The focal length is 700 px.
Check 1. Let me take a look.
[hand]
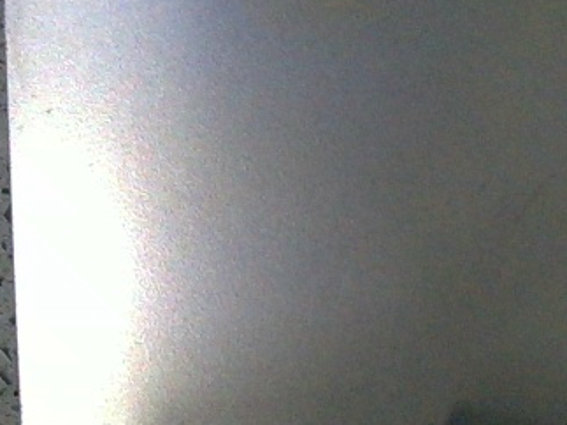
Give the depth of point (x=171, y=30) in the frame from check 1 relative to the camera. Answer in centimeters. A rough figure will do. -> 10cm
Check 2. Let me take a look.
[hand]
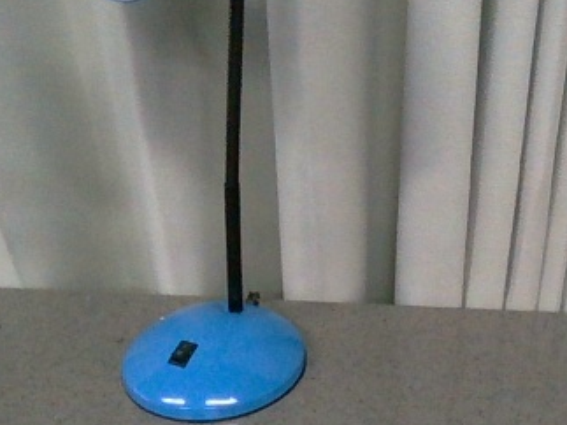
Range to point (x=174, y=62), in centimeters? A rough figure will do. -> 57cm
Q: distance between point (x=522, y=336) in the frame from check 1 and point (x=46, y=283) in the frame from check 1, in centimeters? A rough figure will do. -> 7cm
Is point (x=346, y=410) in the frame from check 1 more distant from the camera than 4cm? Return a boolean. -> true
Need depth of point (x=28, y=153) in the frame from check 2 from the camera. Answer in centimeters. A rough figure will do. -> 64cm
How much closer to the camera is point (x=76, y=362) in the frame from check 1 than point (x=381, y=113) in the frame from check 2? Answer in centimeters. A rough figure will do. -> 47cm
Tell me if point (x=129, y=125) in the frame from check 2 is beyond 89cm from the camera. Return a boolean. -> false
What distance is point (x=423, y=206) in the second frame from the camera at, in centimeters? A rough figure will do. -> 57cm
